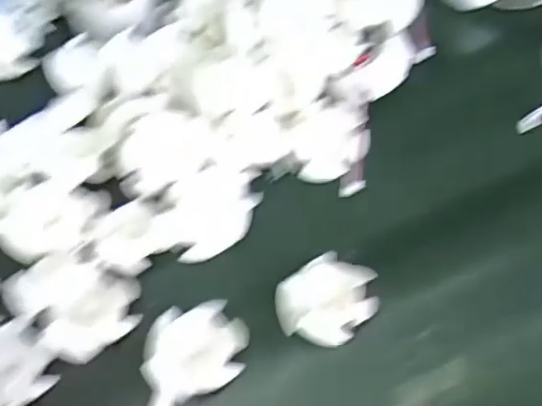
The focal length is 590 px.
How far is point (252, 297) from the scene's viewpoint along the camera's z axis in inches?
11.69

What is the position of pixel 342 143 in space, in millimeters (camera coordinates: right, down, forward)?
(40, -33, 328)

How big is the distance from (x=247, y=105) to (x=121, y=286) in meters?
0.117

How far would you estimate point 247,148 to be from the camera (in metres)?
0.321

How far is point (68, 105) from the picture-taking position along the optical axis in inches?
13.28

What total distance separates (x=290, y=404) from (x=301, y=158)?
129mm

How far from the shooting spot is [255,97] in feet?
1.067

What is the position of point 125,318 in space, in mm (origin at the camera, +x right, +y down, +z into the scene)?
(-69, 55, 283)

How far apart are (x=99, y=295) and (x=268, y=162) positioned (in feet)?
0.363

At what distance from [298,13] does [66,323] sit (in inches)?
7.91

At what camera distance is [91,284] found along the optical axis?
0.285 m

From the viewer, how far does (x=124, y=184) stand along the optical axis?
303mm

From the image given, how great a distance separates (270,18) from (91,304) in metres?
0.179

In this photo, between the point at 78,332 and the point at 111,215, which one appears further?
the point at 111,215

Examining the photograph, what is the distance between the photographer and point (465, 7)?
15.75 inches

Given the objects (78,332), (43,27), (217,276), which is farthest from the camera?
(43,27)

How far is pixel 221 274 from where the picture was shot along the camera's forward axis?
0.991 feet

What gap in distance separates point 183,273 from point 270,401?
76mm

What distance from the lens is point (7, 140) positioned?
1.095 ft

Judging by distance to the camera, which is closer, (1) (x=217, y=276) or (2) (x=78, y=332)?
(2) (x=78, y=332)

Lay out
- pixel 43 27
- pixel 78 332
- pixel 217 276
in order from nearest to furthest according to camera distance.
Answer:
pixel 78 332 < pixel 217 276 < pixel 43 27

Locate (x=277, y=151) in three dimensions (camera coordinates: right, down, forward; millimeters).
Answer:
(3, -28, 324)

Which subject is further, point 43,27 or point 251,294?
point 43,27
